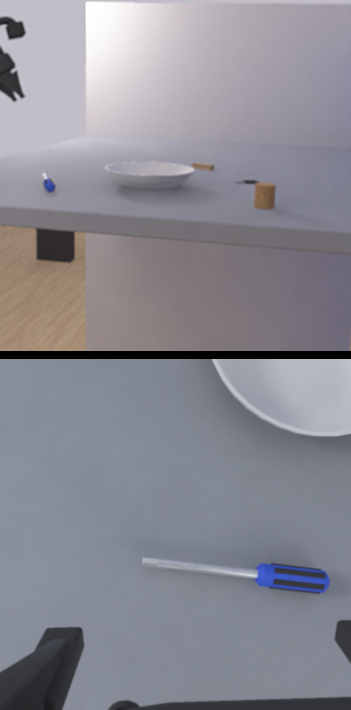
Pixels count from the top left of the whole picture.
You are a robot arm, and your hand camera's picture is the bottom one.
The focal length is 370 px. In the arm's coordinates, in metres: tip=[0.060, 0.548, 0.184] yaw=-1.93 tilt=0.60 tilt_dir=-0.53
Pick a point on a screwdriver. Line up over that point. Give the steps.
Screwdriver: at (260, 574)
Going straight down, the gripper lands at: (164, 628)
Error right in the image ≈ 0.064 m
Error up in the image ≈ 0.034 m
Image right, in the arm's axes = (cos(yaw), sin(yaw)) = (cos(-1.93), sin(-1.93)) = (-0.352, -0.936)
Image up, in the arm's axes = (-sin(yaw), cos(yaw)) = (0.936, -0.352)
Move = error right × image right + error up × image up = 0.064 × (-0.352, -0.936) + 0.034 × (0.936, -0.352) = (0.009, -0.072) m
Target = tip + move = (0.060, 0.548) + (0.009, -0.072) = (0.069, 0.476) m
Distance to move = √(0.009² + (-0.072)²) = 0.073 m
Already lined up (within 0.02 m)? 0.073 ≥ 0.02, so no
